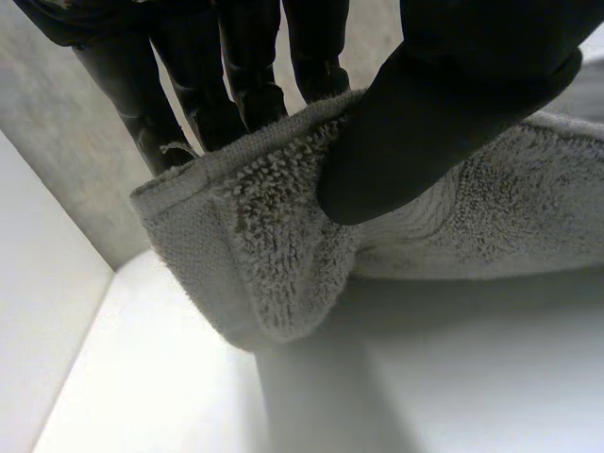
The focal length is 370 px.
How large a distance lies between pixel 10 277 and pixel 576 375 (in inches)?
22.49

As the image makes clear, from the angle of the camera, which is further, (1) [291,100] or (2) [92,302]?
(1) [291,100]

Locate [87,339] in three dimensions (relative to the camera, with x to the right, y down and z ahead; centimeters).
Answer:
(-29.9, 15.3, 51.0)

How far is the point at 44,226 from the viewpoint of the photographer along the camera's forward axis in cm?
57.5

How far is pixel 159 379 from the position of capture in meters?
0.367

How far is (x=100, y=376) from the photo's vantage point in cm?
41.7

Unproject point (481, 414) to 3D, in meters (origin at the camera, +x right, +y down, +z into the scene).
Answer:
(0.106, 0.110, 0.217)

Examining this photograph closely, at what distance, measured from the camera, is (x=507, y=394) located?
0.724 feet

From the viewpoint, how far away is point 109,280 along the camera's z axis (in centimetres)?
66.6

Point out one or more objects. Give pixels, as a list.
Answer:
- towel (274, 244)

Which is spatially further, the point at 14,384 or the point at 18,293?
the point at 18,293

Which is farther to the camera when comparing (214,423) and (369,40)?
(369,40)

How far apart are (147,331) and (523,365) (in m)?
0.400

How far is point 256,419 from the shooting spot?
278 mm

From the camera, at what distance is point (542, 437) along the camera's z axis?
7.75 inches

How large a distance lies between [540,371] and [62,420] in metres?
0.438

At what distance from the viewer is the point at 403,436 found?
0.737ft

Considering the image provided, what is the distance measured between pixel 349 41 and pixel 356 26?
0.026 m
